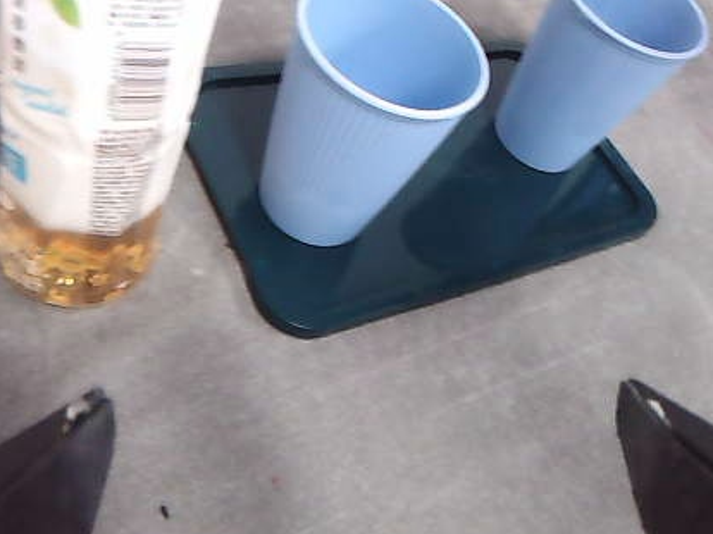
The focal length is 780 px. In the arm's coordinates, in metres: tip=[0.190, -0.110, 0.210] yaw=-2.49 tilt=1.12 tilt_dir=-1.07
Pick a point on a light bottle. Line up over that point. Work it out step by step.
Light bottle: pixel (104, 64)
Going straight down, the gripper lands: below the picture
Error right in the picture ≈ -0.065 m
Error up in the picture ≈ 0.120 m
Picture right, in the arm's axes = (cos(yaw), sin(yaw)) = (cos(-2.49), sin(-2.49)) = (-0.795, -0.606)
Picture up, in the arm's axes = (-sin(yaw), cos(yaw)) = (0.606, -0.795)
Move = error right × picture right + error up × picture up = -0.065 × (-0.795, -0.606) + 0.120 × (0.606, -0.795) = (0.124, -0.056) m
New position = tip + move = (0.190, -0.110) + (0.124, -0.056) = (0.314, -0.166) m
Distance to move = √(0.124² + (-0.056)²) = 0.136 m
Lined up before moving (within 0.02 m)? 0.136 ≥ 0.02, so no
